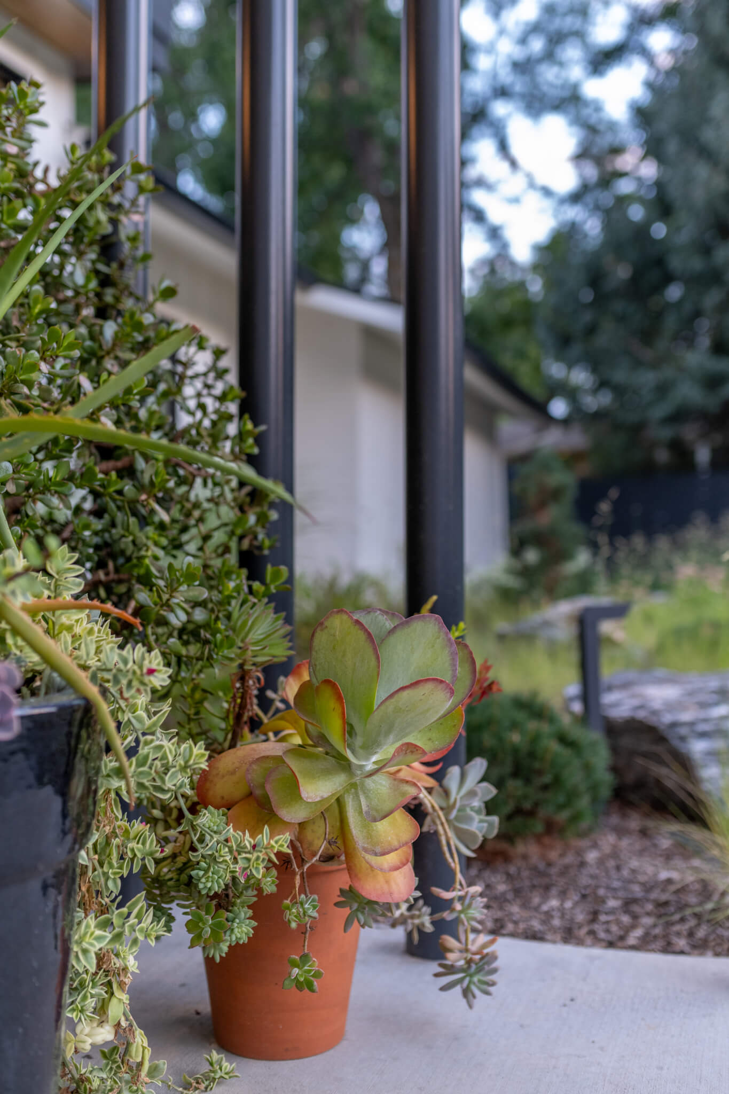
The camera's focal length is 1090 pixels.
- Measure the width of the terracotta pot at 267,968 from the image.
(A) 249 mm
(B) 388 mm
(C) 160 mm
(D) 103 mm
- (C) 160 mm
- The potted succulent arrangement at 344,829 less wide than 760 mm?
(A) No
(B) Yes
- (B) Yes
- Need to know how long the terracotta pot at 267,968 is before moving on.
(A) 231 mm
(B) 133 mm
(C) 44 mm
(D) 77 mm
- (A) 231 mm
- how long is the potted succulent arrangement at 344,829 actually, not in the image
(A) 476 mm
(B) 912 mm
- (A) 476 mm
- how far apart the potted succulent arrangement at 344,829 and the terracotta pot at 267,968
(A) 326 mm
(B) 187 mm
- (B) 187 mm
